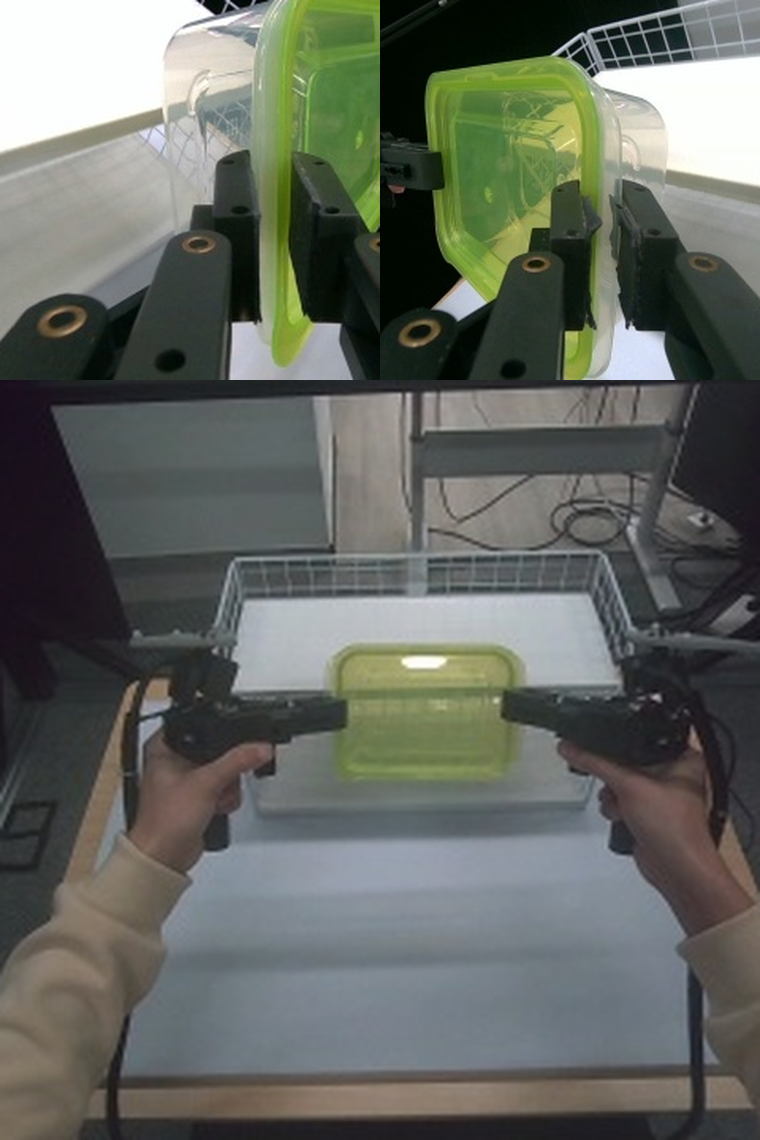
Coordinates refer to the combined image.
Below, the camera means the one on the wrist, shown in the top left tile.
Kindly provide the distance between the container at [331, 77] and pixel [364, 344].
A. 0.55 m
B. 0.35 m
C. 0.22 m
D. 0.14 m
D. 0.14 m
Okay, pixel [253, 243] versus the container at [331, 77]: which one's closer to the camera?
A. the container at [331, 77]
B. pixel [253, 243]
B. pixel [253, 243]
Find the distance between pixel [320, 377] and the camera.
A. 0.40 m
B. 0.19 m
A. 0.40 m
